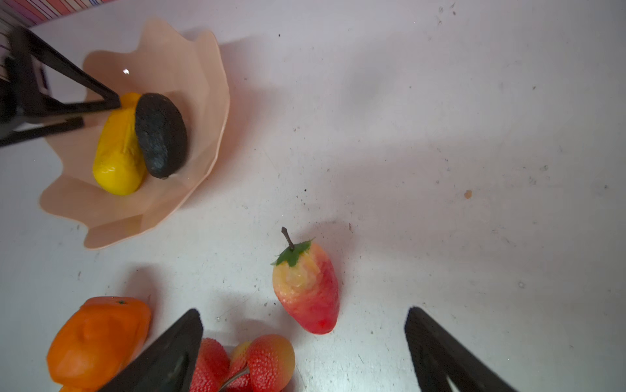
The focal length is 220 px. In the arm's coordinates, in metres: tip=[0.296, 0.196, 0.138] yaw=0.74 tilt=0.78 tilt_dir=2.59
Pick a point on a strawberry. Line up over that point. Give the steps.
Strawberry: pixel (307, 291)
Going straight down, the gripper lands at: (327, 293)
Gap right in the image ~ -0.015 m
Gap up in the image ~ 0.001 m
Image right, in the arm's axes = (cos(yaw), sin(yaw)) = (cos(0.74), sin(0.74)) = (0.738, 0.674)
Image up, in the arm's axes = (-sin(yaw), cos(yaw)) = (-0.674, 0.738)
Move = gap right * image right + gap up * image up = -0.015 * (0.738, 0.674) + 0.001 * (-0.674, 0.738) = (-0.012, -0.009) m
Target = tip + move = (0.296, 0.196) + (-0.012, -0.009) = (0.284, 0.187) m
Length of the move = sqrt((-0.012)**2 + (-0.009)**2) = 0.015 m
Already lined up (within 0.02 m)? 0.015 < 0.02, so yes
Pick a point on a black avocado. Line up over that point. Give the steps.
Black avocado: pixel (161, 135)
Going straight down, the gripper lands at: (327, 293)
Gap right in the image ~ -0.188 m
Gap up in the image ~ 0.156 m
Image right, in the arm's axes = (cos(yaw), sin(yaw)) = (cos(0.74), sin(0.74)) = (0.738, 0.674)
Image up, in the arm's axes = (-sin(yaw), cos(yaw)) = (-0.674, 0.738)
Move = gap right * image right + gap up * image up = -0.188 * (0.738, 0.674) + 0.156 * (-0.674, 0.738) = (-0.244, -0.012) m
Target = tip + move = (0.296, 0.196) + (-0.244, -0.012) = (0.052, 0.184) m
Length of the move = sqrt((-0.244)**2 + (-0.012)**2) = 0.244 m
Already lined up (within 0.02 m)? 0.244 >= 0.02, so no
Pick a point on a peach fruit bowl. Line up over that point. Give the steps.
Peach fruit bowl: pixel (189, 68)
Going straight down, the gripper lands at: (327, 293)
Gap right in the image ~ -0.168 m
Gap up in the image ~ 0.247 m
Image right, in the arm's axes = (cos(yaw), sin(yaw)) = (cos(0.74), sin(0.74)) = (0.738, 0.674)
Image up, in the arm's axes = (-sin(yaw), cos(yaw)) = (-0.674, 0.738)
Move = gap right * image right + gap up * image up = -0.168 * (0.738, 0.674) + 0.247 * (-0.674, 0.738) = (-0.290, 0.069) m
Target = tip + move = (0.296, 0.196) + (-0.290, 0.069) = (0.006, 0.265) m
Length of the move = sqrt((-0.290)**2 + 0.069**2) = 0.298 m
Already lined up (within 0.02 m)? 0.298 >= 0.02, so no
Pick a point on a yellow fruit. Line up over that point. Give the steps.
Yellow fruit: pixel (116, 153)
Going straight down, the gripper lands at: (327, 293)
Gap right in the image ~ -0.232 m
Gap up in the image ~ 0.135 m
Image right, in the arm's axes = (cos(yaw), sin(yaw)) = (cos(0.74), sin(0.74)) = (0.738, 0.674)
Image up, in the arm's axes = (-sin(yaw), cos(yaw)) = (-0.674, 0.738)
Move = gap right * image right + gap up * image up = -0.232 * (0.738, 0.674) + 0.135 * (-0.674, 0.738) = (-0.262, -0.057) m
Target = tip + move = (0.296, 0.196) + (-0.262, -0.057) = (0.034, 0.139) m
Length of the move = sqrt((-0.262)**2 + (-0.057)**2) = 0.268 m
Already lined up (within 0.02 m)? 0.268 >= 0.02, so no
